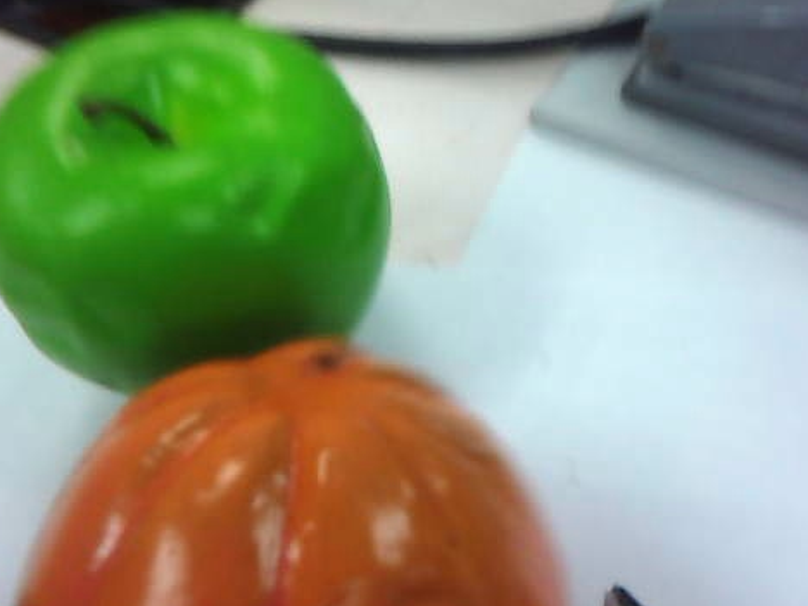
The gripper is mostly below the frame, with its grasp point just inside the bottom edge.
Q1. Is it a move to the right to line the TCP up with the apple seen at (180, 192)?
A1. No

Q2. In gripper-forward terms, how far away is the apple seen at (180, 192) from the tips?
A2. 6.0 cm

